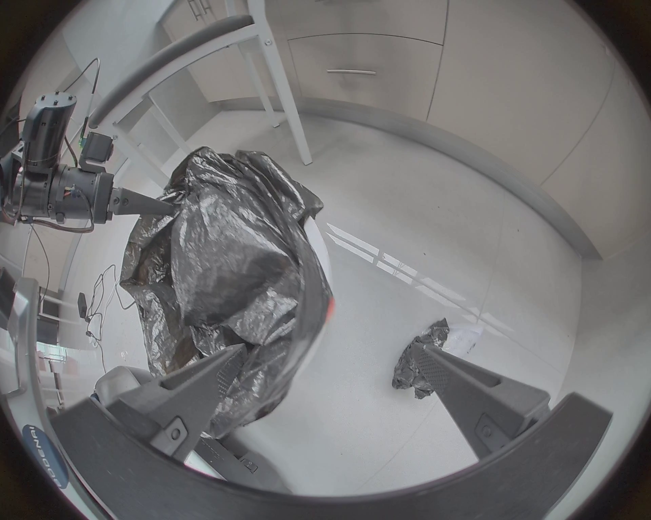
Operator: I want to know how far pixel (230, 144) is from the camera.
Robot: ~0.646 m
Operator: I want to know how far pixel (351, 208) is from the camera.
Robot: ~0.438 m
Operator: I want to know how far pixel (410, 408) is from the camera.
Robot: ~0.270 m
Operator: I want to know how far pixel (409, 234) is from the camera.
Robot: ~0.393 m
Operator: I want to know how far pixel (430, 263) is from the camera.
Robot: ~0.364 m
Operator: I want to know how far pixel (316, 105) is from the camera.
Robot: ~0.573 m
